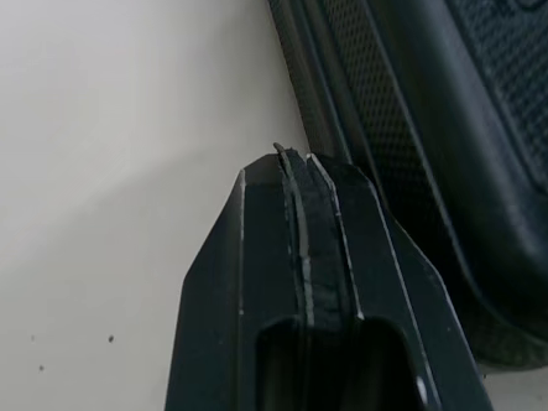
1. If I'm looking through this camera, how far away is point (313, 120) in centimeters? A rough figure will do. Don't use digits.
eleven centimetres
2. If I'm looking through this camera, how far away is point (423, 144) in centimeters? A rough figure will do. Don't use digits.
seven centimetres
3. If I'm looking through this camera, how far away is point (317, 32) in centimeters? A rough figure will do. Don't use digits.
ten centimetres
